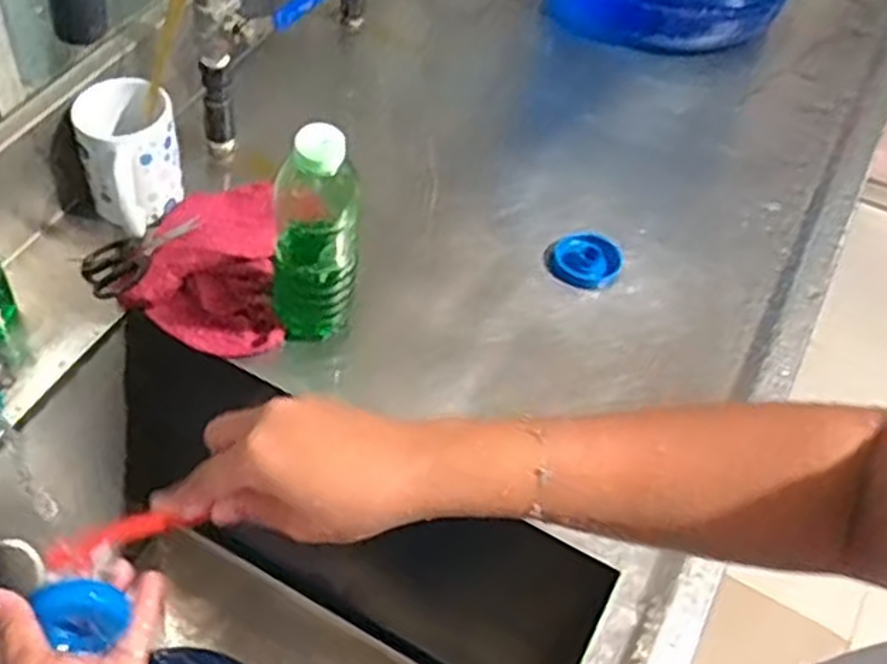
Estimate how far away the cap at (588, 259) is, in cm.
78.9
